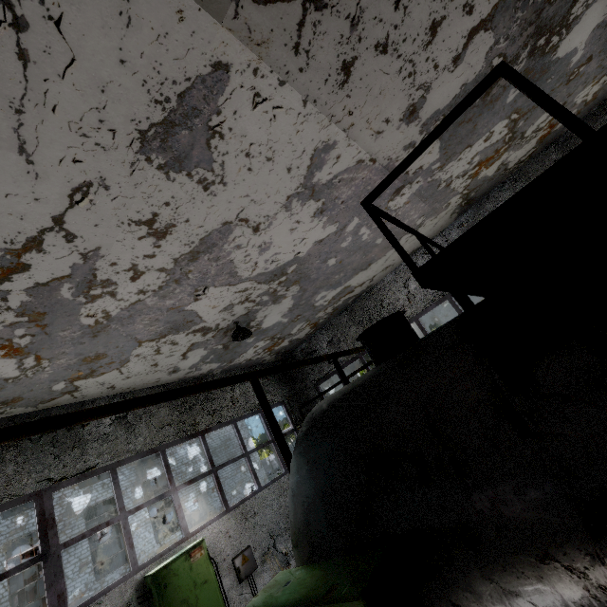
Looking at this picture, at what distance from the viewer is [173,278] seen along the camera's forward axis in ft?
18.5

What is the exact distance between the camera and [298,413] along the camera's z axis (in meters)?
13.0

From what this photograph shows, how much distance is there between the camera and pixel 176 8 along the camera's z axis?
8.61 feet

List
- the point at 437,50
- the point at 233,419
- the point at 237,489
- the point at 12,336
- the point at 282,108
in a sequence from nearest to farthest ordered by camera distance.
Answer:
the point at 282,108
the point at 437,50
the point at 12,336
the point at 233,419
the point at 237,489

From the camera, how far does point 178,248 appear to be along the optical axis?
5.07m

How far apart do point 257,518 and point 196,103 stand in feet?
35.0

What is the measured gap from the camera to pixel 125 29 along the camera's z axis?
102 inches

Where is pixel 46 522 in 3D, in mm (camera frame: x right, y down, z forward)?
(-5468, 4660, 6469)

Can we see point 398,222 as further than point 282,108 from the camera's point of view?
No

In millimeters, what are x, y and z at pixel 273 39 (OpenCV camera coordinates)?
(-311, -2750, 3160)

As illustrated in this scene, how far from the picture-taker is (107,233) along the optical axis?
418cm

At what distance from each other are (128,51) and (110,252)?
2.65 m

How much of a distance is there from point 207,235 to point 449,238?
807 centimetres

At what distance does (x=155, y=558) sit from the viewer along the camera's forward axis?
7266mm

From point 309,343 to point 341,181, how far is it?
8823 mm

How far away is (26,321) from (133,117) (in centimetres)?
383

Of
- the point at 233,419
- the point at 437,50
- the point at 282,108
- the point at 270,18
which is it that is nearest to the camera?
the point at 270,18

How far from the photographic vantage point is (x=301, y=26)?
10.4 ft

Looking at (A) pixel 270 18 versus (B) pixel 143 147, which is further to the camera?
(B) pixel 143 147

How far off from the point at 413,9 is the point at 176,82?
289 centimetres

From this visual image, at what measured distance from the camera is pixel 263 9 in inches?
114

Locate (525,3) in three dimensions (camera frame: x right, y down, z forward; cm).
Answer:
(310, -418, 423)

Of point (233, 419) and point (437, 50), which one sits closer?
point (437, 50)
